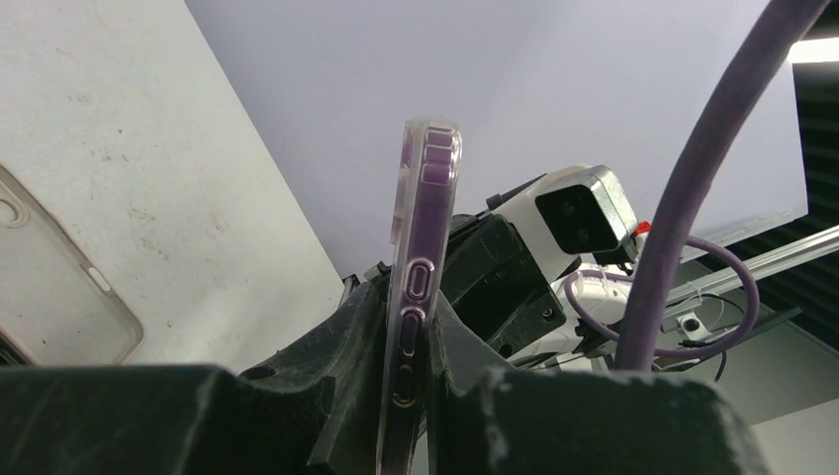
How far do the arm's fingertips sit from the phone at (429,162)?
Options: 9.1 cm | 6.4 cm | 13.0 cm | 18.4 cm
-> 6.4 cm
